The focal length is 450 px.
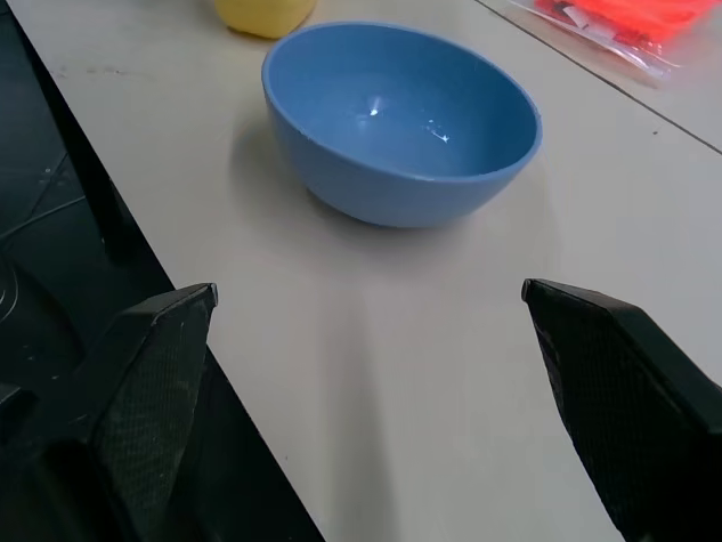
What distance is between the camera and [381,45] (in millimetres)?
260

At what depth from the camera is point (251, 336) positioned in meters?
0.180

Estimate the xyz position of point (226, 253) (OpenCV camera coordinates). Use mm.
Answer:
(-61, -8, 204)

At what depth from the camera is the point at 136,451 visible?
0.064m

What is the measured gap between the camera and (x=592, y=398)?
0.077 m

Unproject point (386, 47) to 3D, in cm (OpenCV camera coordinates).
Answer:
(1.5, -13.1, 26.1)

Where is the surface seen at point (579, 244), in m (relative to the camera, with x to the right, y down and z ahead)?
(0.120, -0.014, 0.247)

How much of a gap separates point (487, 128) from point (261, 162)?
128 millimetres

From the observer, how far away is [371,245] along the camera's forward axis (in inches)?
8.72

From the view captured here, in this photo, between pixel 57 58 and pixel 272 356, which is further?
pixel 57 58

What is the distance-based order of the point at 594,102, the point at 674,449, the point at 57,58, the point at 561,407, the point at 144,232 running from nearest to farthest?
the point at 674,449
the point at 561,407
the point at 144,232
the point at 57,58
the point at 594,102

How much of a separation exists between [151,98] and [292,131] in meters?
0.136

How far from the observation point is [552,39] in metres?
0.427

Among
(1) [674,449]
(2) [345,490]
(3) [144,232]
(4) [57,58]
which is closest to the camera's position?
(1) [674,449]

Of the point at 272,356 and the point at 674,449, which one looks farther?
the point at 272,356

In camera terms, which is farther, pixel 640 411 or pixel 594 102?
pixel 594 102

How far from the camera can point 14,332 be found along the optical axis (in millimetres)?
382

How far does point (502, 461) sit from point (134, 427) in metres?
0.138

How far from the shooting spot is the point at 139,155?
0.772 feet

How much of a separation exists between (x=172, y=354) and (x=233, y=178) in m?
0.175

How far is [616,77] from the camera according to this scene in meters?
0.397

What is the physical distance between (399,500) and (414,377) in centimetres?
4.6

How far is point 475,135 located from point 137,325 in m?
0.230
